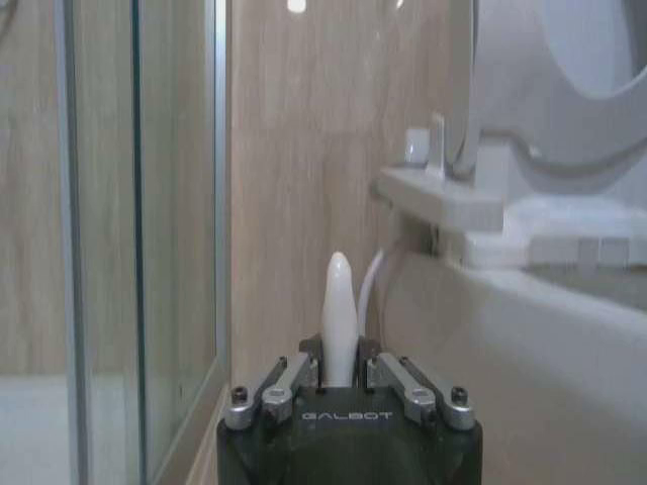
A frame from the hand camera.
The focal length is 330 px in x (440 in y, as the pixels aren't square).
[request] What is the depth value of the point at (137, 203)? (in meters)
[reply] 0.406 meters
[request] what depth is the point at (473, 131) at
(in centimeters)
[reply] 47.0 centimeters
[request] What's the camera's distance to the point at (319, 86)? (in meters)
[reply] 0.776 meters
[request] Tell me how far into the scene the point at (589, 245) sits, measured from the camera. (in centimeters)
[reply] 46.6 centimeters
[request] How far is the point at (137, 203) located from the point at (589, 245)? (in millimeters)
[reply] 616 millimeters
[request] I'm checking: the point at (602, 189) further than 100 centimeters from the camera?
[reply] no
